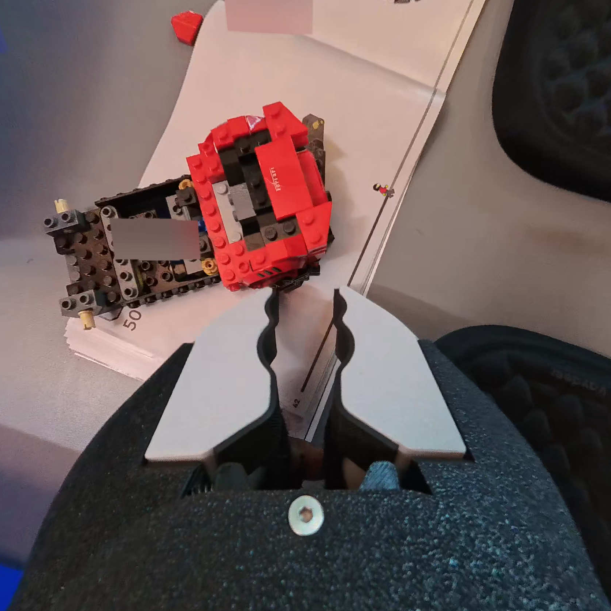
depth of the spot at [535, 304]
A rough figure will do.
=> approximately 149 millimetres
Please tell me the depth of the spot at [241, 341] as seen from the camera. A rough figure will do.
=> approximately 94 millimetres
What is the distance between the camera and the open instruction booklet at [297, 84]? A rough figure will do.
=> approximately 159 millimetres
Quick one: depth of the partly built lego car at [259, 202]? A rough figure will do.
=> approximately 125 millimetres
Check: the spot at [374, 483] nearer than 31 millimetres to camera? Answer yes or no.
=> no
